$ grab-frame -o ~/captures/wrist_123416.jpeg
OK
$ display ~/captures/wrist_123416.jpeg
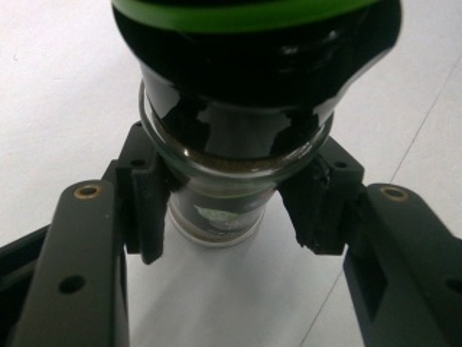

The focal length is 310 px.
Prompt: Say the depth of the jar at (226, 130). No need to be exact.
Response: 5 cm

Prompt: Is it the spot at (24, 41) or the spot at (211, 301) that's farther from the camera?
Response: The spot at (24, 41)

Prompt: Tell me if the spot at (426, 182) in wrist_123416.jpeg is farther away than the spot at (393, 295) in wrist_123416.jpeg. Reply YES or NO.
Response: YES

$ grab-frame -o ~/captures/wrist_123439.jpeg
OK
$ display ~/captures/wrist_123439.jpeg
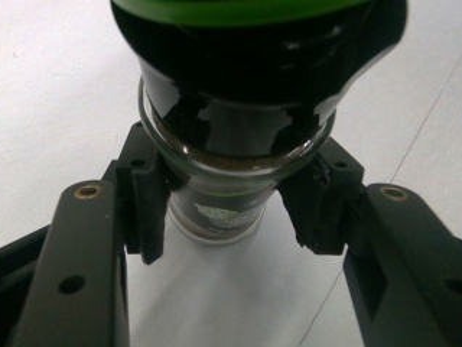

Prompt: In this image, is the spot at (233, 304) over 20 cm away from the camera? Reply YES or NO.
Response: NO

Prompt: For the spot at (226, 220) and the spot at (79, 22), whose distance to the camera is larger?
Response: The spot at (79, 22)

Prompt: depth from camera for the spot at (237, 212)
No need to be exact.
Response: 8 cm

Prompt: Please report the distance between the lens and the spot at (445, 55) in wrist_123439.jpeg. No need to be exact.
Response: 19 cm

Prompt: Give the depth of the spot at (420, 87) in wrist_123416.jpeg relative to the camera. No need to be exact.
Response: 18 cm

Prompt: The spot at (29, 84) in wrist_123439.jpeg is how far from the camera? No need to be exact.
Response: 15 cm

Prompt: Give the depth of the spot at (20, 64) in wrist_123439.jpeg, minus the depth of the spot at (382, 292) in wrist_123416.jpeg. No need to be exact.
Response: 11 cm

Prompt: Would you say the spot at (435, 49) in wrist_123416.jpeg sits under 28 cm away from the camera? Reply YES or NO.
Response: YES

